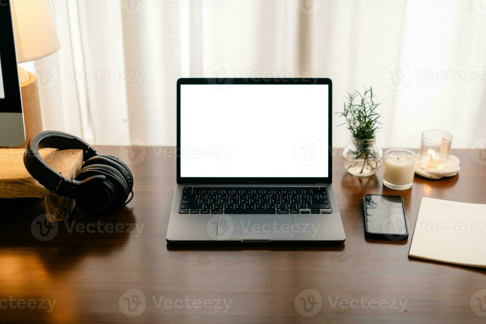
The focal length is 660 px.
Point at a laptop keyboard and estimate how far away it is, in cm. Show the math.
Pixel: (255, 201)
Endpoints: (180, 199), (329, 201)
Size in pixels = sqrt((329 - 180)^2 + (201 - 199)^2) = 149 px
True size: about 27.7 cm
Distance from the camera = focal length * true size / size in pixels = 660 * 27.7 / 149 = 122.7 cm
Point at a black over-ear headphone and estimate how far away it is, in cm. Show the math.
Pixel: (91, 179)
Endpoints: (27, 146), (131, 199)
Size in pixels = sqrt((131 - 27)^2 + (199 - 146)^2) = 117 px
True size: about 20.9 cm
Distance from the camera = focal length * true size / size in pixels = 660 * 20.9 / 117 = 117.9 cm
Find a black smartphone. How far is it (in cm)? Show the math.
Pixel: (384, 217)
Endpoints: (367, 194), (402, 239)
Size in pixels = sqrt((402 - 367)^2 + (239 - 194)^2) = 57 px
True size: about 10.3 cm
Distance from the camera = focal length * true size / size in pixels = 660 * 10.3 / 57 = 119.3 cm
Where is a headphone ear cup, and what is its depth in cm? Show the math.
Pixel: (102, 190)
Endpoints: (75, 179), (129, 192)
Size in pixels = sqrt((129 - 75)^2 + (192 - 179)^2) = 56 px
True size: about 10.0 cm
Distance from the camera = focal length * true size / size in pixels = 660 * 10.0 / 56 = 117.9 cm
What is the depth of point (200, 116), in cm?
128.9
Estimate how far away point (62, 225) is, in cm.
119.4
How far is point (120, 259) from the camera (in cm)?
111.2
